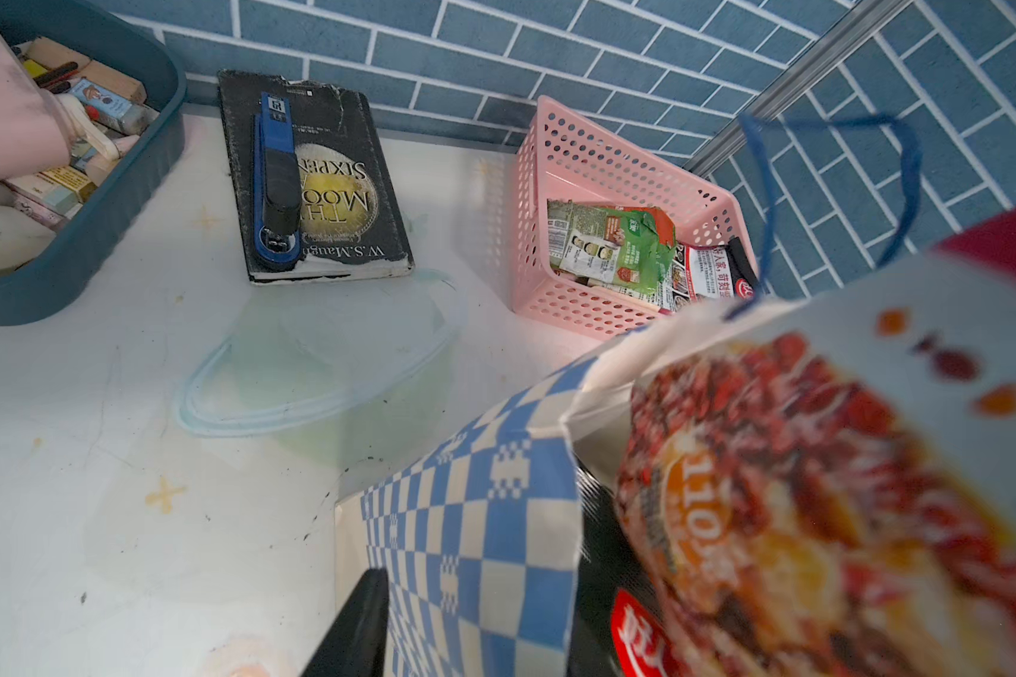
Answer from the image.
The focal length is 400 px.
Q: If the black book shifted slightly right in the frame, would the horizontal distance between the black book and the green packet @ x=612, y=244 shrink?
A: Yes.
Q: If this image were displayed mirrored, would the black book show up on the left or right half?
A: Right.
